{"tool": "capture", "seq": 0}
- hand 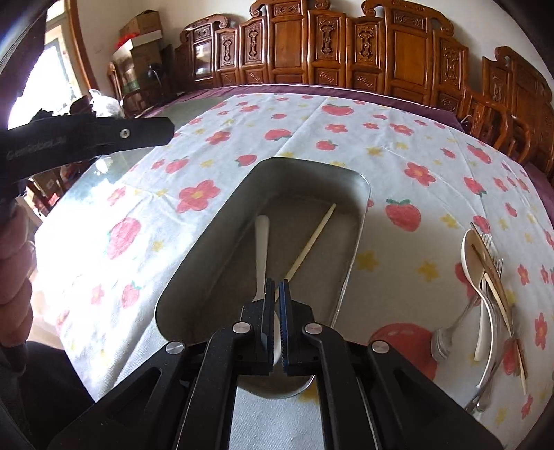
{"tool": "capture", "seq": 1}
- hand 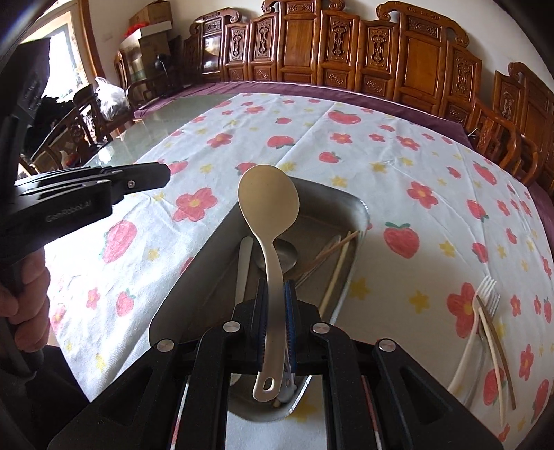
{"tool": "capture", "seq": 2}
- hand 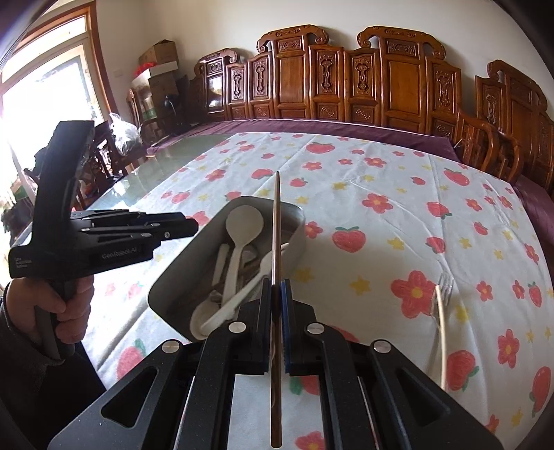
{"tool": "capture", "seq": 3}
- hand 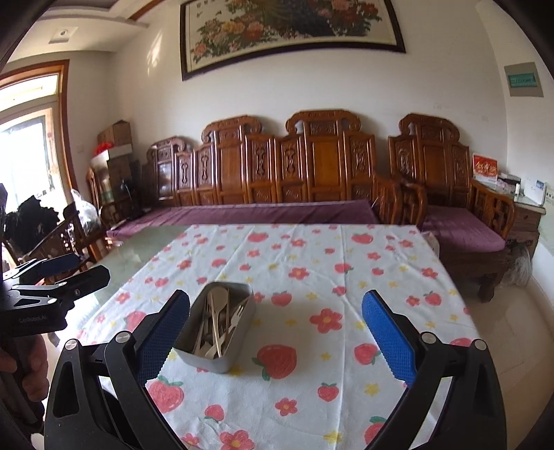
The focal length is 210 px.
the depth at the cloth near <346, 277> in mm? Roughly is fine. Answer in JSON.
{"value_mm": 533}

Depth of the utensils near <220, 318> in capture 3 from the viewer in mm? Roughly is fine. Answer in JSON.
{"value_mm": 430}

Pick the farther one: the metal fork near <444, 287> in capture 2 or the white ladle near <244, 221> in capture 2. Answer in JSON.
{"value": "white ladle"}

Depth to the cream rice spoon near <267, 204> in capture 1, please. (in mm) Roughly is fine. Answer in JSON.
{"value_mm": 162}

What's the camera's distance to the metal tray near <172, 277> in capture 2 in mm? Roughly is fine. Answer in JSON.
{"value_mm": 240}

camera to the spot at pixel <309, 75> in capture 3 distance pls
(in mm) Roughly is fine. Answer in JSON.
{"value_mm": 1186}

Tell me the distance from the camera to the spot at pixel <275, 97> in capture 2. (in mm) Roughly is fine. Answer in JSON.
{"value_mm": 1226}

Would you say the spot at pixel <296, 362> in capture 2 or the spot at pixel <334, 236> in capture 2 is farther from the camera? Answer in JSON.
{"value": "spot at pixel <334, 236> in capture 2"}

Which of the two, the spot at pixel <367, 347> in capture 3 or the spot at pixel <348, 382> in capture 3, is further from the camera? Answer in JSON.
{"value": "spot at pixel <367, 347> in capture 3"}

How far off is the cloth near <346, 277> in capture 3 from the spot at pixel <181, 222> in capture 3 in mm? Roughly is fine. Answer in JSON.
{"value_mm": 1199}

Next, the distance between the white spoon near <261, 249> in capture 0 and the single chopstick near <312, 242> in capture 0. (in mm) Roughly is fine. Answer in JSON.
{"value_mm": 51}

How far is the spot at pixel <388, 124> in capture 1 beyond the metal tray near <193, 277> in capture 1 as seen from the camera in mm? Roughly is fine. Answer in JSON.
{"value_mm": 238}

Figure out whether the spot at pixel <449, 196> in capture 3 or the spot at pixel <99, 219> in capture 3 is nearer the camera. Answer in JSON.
{"value": "spot at pixel <449, 196> in capture 3"}

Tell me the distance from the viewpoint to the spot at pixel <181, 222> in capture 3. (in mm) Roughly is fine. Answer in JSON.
{"value_mm": 1369}

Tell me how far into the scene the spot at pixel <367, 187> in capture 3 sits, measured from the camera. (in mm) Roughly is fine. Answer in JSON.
{"value_mm": 1309}

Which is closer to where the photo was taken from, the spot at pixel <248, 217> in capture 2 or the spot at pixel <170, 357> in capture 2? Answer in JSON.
{"value": "spot at pixel <170, 357> in capture 2"}

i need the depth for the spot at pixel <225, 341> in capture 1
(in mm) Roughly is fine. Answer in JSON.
{"value_mm": 70}

